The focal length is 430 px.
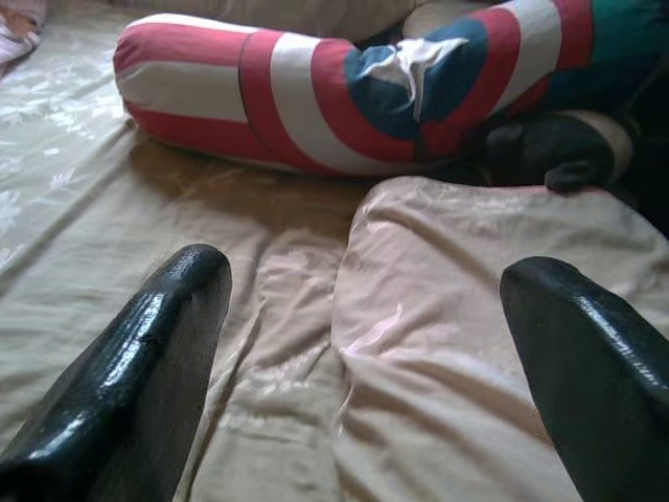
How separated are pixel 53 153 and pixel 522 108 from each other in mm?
732

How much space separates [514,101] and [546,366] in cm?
61.3

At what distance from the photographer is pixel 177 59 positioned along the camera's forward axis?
2.010ft

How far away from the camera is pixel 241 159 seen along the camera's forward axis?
68.2 cm

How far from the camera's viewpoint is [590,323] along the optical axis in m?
0.071

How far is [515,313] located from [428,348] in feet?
0.925

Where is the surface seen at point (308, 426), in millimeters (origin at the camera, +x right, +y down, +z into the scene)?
(-28, 170, 412)

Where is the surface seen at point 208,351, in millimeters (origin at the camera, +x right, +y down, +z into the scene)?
(-27, 21, 90)

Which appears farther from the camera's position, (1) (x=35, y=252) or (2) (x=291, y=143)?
(2) (x=291, y=143)

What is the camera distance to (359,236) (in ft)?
1.742

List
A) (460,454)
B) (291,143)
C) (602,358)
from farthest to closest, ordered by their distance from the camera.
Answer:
1. (291,143)
2. (460,454)
3. (602,358)

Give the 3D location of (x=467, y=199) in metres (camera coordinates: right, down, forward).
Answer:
(0.167, -0.067, 0.544)

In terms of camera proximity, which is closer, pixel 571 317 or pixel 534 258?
pixel 571 317

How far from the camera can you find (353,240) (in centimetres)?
53.6

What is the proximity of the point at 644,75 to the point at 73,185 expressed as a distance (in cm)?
87.9

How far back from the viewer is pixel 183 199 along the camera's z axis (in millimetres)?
645

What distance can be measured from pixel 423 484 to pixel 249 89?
533 mm

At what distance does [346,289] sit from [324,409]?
13.0 centimetres

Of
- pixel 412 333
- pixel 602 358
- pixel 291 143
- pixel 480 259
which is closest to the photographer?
pixel 602 358

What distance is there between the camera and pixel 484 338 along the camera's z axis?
1.242 feet

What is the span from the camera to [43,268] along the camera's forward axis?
51.4 cm

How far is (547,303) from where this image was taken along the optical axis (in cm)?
8.4

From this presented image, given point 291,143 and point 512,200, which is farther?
point 291,143
